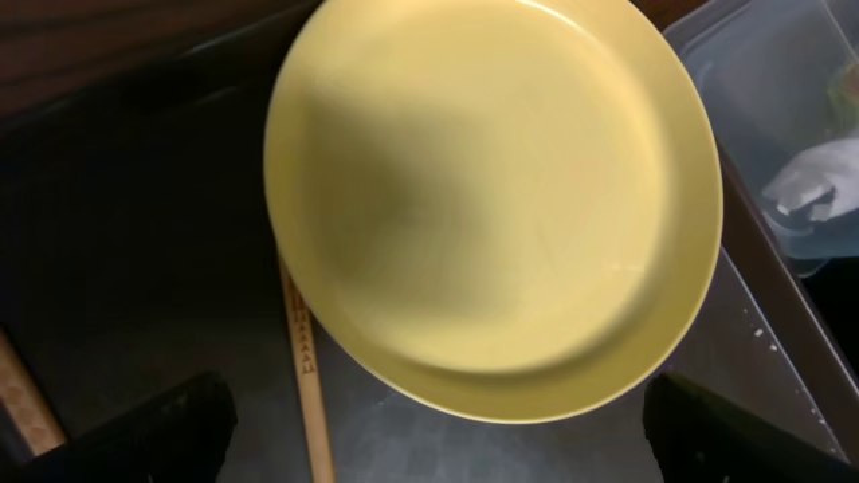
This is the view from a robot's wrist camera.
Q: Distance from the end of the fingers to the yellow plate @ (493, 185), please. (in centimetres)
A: Right now, the yellow plate @ (493, 185) is 10.3 cm from the gripper tips.
